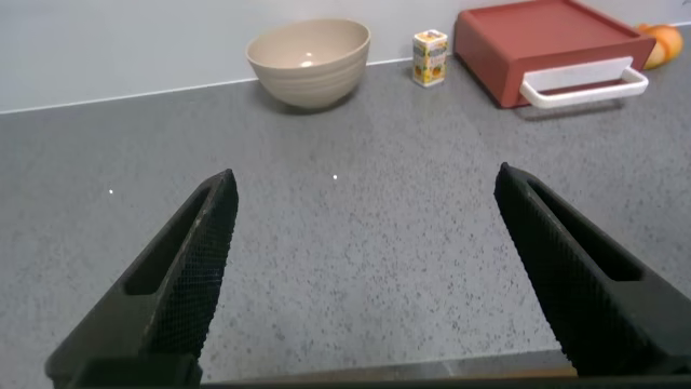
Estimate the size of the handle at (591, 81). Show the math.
Actual size: about 15.7 cm
Opposite edges: (522, 92), (641, 74)
Apparent size = sqrt((641 - 522)^2 + (92 - 74)^2) = 120 px
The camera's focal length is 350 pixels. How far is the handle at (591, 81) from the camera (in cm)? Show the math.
Distance from the camera = focal length * actual size / apparent size = 350 * 15.7 / 120 = 45.8 cm
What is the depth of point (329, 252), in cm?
37.0
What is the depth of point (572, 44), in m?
0.495
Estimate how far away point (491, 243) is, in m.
0.356
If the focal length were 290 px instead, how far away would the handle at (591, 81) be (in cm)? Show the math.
Distance from the camera = focal length * actual size / apparent size = 290 * 15.7 / 120 = 37.9 cm
